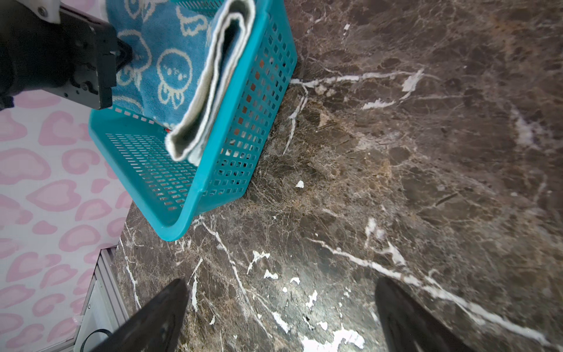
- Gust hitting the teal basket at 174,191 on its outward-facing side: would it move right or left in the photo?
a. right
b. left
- a
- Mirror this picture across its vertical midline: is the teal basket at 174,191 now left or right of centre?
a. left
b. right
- b
